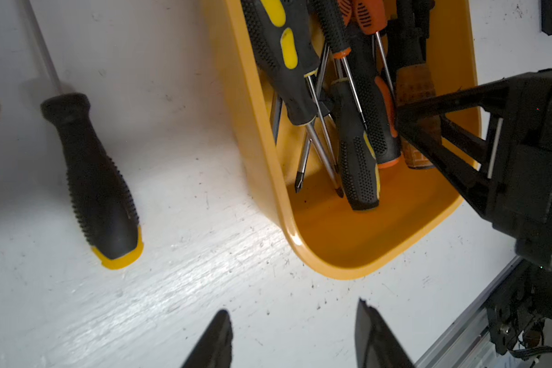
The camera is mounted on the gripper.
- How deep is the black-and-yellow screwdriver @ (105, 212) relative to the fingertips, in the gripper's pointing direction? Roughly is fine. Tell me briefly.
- It's 0.04 meters.
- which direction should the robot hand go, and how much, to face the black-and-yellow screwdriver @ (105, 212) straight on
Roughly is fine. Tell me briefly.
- Go 0.08 meters to the left and 0.00 meters up.
